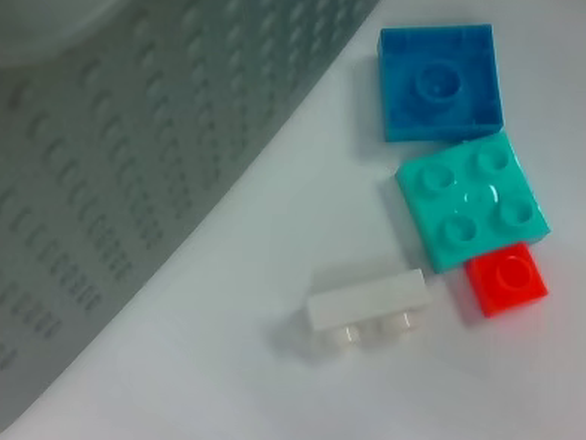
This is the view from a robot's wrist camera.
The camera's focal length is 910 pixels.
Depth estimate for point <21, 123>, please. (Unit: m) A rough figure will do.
~0.12 m.

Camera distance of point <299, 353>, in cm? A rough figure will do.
~25 cm.

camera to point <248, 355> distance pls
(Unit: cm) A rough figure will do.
~25 cm.

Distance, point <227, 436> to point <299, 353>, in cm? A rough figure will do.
~3 cm.

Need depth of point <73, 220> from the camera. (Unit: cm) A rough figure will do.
~16 cm.

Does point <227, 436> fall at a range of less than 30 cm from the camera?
Yep.

